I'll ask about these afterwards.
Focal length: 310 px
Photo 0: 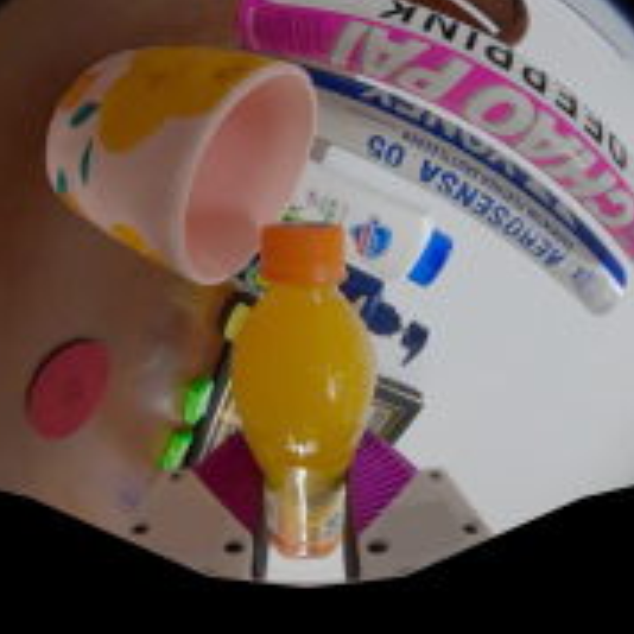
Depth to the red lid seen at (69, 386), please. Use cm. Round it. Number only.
17
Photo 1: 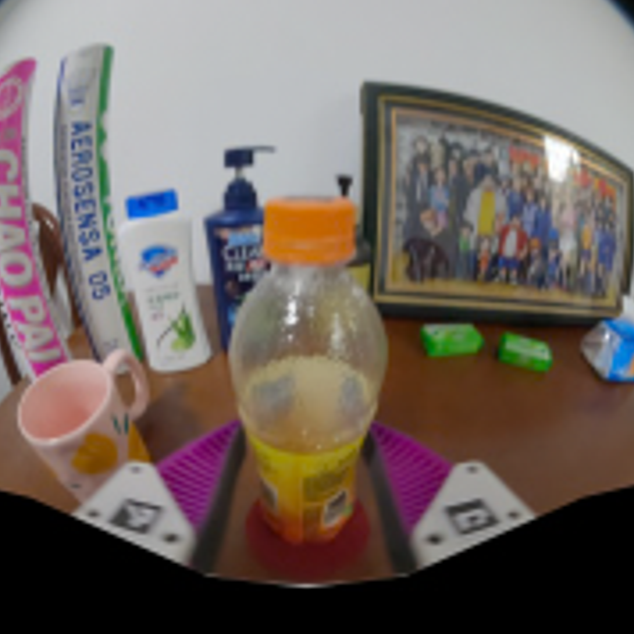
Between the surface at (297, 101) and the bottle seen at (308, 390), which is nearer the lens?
bottle seen at (308, 390)
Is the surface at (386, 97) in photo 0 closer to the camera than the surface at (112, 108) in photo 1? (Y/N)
Y
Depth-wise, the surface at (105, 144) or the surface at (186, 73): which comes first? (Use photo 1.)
surface at (105, 144)
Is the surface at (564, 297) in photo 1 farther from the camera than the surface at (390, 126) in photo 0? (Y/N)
Y
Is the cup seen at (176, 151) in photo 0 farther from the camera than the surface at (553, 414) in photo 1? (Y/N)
N
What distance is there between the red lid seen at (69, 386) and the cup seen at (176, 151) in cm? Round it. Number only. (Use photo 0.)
20
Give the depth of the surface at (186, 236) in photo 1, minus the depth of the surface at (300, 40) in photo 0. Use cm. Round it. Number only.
16
